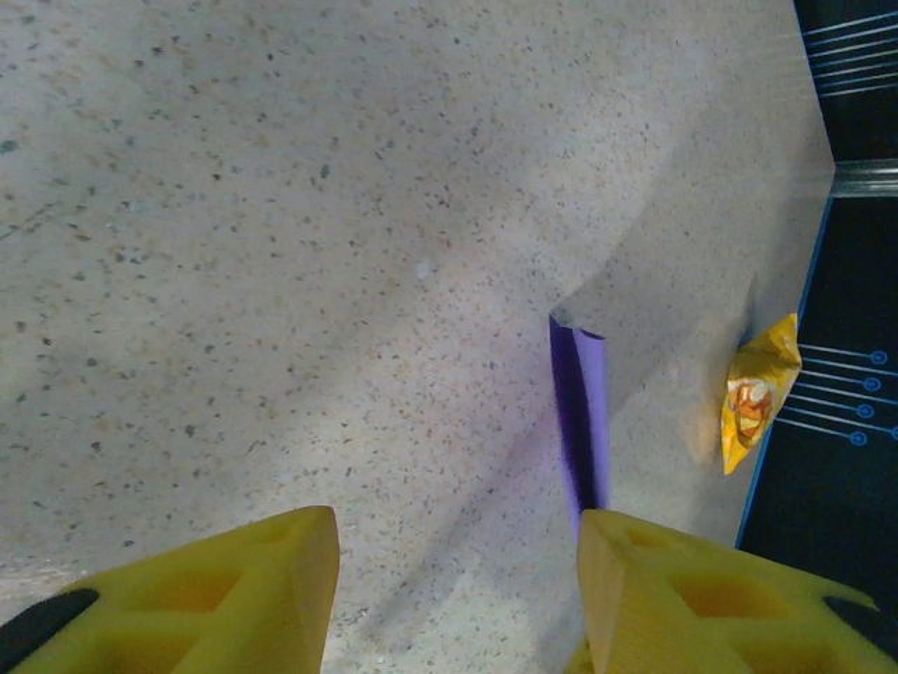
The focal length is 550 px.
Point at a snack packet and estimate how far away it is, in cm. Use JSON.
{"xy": [765, 368], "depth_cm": 52.0}
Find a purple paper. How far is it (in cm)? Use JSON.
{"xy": [578, 350], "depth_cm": 35.1}
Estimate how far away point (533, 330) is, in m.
0.315
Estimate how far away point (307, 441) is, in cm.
22.0
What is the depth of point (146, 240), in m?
0.167
